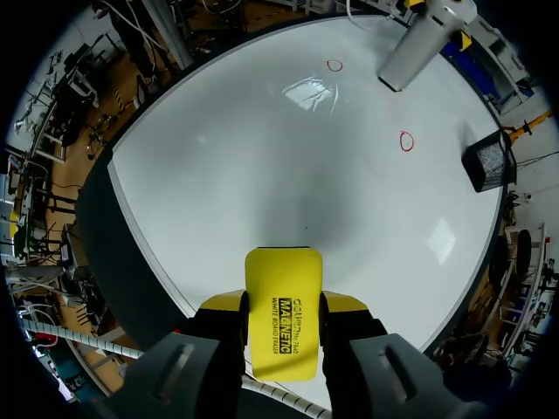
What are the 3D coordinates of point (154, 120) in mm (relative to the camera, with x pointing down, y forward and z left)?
(-145, 204, 201)

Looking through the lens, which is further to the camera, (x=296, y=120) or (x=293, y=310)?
(x=296, y=120)

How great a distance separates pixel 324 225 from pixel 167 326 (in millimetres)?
240

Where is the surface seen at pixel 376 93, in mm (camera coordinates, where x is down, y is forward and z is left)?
(-179, 205, -138)

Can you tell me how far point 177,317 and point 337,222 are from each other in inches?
8.80

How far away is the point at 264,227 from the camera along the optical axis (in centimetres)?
18.6

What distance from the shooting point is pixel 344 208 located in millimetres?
188

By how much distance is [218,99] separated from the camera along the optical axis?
20.5 cm

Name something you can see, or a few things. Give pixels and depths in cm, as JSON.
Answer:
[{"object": "eraser", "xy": [281, 305], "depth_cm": 9.9}]

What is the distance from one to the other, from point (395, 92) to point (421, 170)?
0.139 m

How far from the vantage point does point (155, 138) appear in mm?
200

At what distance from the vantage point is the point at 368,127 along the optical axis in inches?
7.81

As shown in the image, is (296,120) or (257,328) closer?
(257,328)

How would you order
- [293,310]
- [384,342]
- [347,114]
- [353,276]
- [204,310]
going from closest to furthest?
1. [384,342]
2. [204,310]
3. [293,310]
4. [353,276]
5. [347,114]

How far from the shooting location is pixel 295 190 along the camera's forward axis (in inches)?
7.49

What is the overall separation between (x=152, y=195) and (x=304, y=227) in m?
0.192

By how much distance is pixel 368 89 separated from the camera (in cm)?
20.6

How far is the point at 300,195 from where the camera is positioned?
0.190 meters
